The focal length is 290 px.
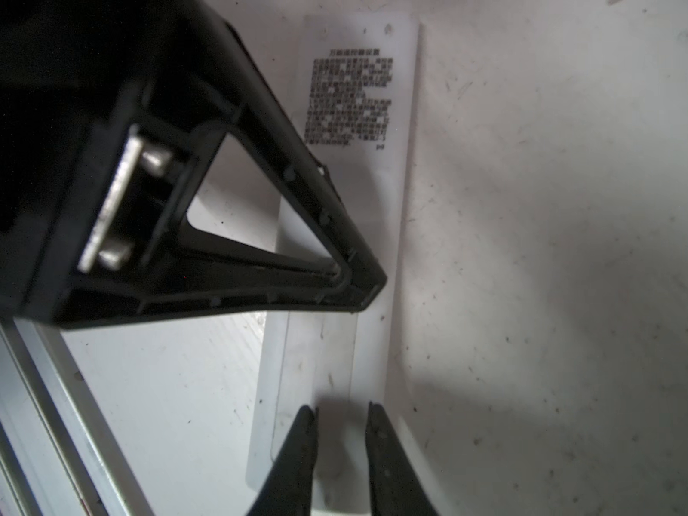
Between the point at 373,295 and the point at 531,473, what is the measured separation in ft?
0.293

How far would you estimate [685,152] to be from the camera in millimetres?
110

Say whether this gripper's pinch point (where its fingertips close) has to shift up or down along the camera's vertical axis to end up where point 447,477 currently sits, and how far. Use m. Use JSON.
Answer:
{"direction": "down", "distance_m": 0.031}

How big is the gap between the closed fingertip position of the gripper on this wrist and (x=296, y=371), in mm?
20

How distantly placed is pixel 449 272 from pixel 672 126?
98 mm

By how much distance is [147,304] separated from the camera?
65 mm

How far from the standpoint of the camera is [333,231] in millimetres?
77

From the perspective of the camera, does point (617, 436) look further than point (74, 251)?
Yes

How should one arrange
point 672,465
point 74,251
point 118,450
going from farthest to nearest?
1. point 118,450
2. point 672,465
3. point 74,251

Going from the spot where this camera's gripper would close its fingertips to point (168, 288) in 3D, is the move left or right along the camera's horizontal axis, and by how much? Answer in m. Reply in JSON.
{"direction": "left", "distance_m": 0.039}

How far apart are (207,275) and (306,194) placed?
0.033 metres

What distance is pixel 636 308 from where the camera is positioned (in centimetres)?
10.9

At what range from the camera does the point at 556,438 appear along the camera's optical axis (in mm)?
110

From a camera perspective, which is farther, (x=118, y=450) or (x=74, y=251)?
(x=118, y=450)

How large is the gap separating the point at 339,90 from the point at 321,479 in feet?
0.427

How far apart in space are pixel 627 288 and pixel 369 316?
0.320ft

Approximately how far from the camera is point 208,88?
4.9cm

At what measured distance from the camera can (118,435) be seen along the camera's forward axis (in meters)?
0.135

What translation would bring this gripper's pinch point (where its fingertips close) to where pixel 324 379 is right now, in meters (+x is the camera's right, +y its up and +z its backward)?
(-0.005, 0.010, -0.005)

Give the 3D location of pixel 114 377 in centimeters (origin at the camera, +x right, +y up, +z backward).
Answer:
(-10.9, -5.3, -13.8)

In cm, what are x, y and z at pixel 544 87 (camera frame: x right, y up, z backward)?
(8.2, 6.5, -11.8)

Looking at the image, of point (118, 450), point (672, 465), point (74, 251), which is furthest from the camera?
point (118, 450)

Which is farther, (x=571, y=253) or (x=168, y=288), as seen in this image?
(x=571, y=253)

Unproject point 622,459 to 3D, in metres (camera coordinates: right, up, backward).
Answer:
(0.100, -0.068, -0.106)

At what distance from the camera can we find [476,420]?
11.4 cm

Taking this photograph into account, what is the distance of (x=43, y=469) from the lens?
139mm

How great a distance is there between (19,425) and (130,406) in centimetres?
6.2
